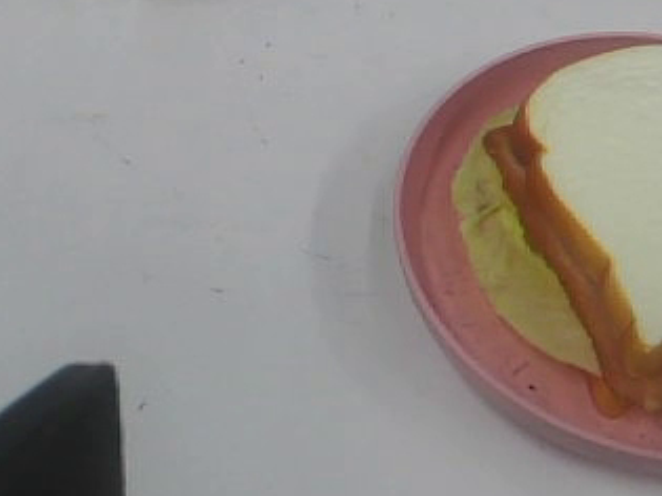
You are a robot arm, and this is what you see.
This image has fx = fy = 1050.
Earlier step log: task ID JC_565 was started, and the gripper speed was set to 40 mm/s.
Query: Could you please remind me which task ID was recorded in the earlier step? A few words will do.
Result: Task ID JC_565
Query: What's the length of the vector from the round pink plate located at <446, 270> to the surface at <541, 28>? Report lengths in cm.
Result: 16.6
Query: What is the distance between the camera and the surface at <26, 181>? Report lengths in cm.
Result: 46.7
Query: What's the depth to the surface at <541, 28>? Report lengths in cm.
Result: 51.1
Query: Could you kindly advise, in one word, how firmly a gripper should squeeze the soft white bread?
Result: Gently
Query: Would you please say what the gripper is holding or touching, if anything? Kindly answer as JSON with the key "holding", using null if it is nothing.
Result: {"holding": null}
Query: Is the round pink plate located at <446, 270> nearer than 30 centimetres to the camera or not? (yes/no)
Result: No
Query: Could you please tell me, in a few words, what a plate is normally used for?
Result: Holding or serving food
